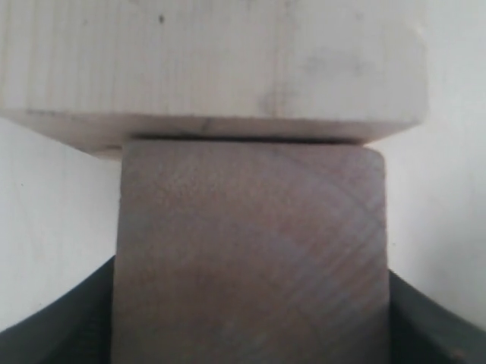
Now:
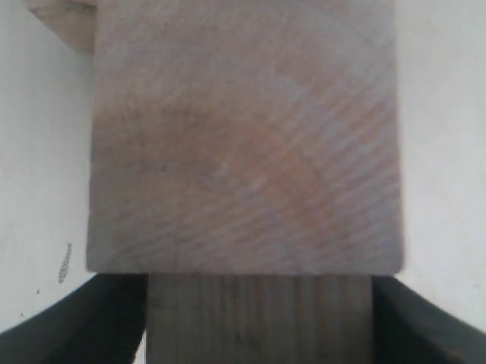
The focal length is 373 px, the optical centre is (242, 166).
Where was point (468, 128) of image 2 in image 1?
[471, 195]
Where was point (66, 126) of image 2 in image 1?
[89, 194]
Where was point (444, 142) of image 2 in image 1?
[449, 208]
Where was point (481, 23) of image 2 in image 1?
[480, 97]
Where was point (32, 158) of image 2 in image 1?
[54, 226]
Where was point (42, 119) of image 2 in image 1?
[66, 187]
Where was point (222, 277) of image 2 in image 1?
out of view
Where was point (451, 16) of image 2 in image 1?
[452, 90]
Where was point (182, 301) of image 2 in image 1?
out of view
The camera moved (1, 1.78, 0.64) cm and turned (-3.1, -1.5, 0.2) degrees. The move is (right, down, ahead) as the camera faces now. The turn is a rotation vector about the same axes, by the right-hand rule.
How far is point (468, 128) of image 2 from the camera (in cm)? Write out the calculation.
Match in image 1: (471, 195)
Lens distortion: small
With the camera's turn undone = (471, 195) rotated by (3.1, 1.5, -0.2) degrees = (484, 174)
Parallax in y = 174 - 128 = 46 px
Pixels from centre = 174 - 166 = 8 px
Depth = (focal length × move down - pixels from centre × move ahead) / parallax = (373 × 1.78 - 8 × 0.64) / 46 = (663.94 - 5.12) / 46 = 658.82 / 46 = 14.3 cm
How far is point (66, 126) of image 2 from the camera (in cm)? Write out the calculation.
Match in image 1: (89, 194)
Lens distortion: small
With the camera's turn undone = (89, 194) rotated by (3.1, 1.5, -0.2) degrees = (101, 174)
Parallax in y = 174 - 126 = 48 px
Pixels from centre = 174 - 166 = 8 px
Depth = (focal length × move down - pixels from centre × move ahead) / parallax = (373 × 1.78 - 8 × 0.64) / 48 = (663.94 - 5.12) / 48 = 658.82 / 48 = 13.7 cm
